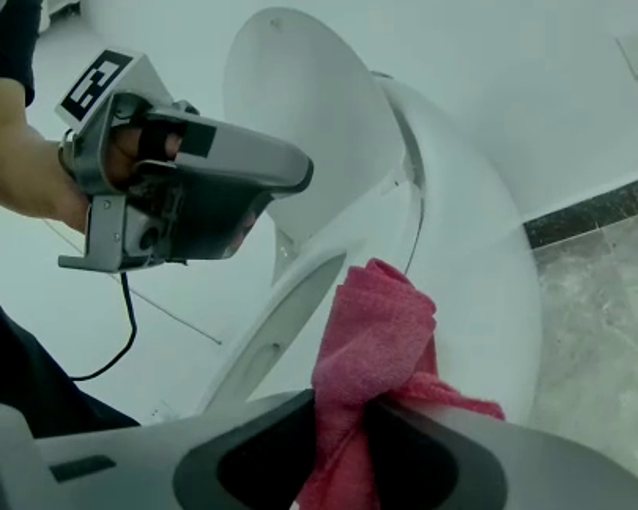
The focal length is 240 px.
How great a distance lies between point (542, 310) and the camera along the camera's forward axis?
0.384m

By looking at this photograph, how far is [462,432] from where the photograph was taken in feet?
0.167

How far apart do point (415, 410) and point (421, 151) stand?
0.739 feet

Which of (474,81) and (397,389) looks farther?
(474,81)

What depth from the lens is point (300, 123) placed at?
14.20 inches

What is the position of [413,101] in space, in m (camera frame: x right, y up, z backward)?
(0.112, 0.194, -0.259)

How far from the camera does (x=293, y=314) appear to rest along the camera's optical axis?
1.377ft

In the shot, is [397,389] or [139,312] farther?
[139,312]

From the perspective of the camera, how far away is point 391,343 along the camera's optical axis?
3.54 inches

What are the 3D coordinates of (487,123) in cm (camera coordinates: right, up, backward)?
(37.4, 31.4, -43.8)

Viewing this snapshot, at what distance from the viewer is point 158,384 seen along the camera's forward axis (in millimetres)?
684

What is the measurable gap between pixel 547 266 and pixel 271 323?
2.193 feet

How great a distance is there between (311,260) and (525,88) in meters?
0.573

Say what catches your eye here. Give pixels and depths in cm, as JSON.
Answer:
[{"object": "cloth", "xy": [370, 348], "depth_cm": 9.1}]

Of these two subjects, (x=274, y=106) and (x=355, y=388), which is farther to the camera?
(x=274, y=106)

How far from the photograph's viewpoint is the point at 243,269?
0.869 meters

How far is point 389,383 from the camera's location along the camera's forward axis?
8.5cm

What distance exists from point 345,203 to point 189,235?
0.835ft
